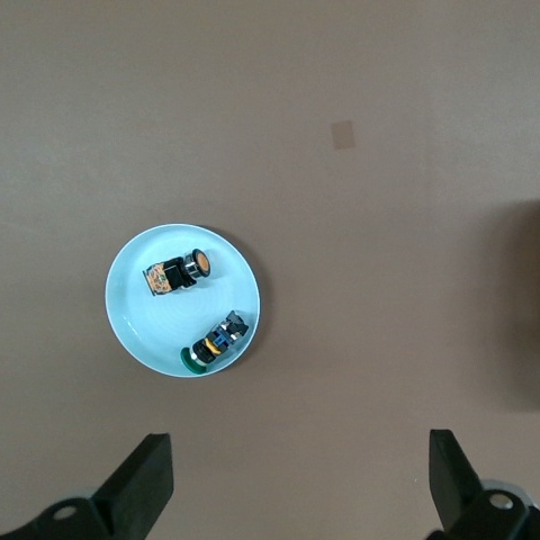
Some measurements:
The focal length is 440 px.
Question: Test item: indicate whether the light blue dish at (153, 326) is located left or right of the gripper.
(1) right (2) left
Answer: 2

Question: What is the remaining forward travel for the fingers to reach the light blue dish?
(1) 17.3 cm (2) 36.9 cm (3) 8.1 cm (4) 78.6 cm
Answer: 2

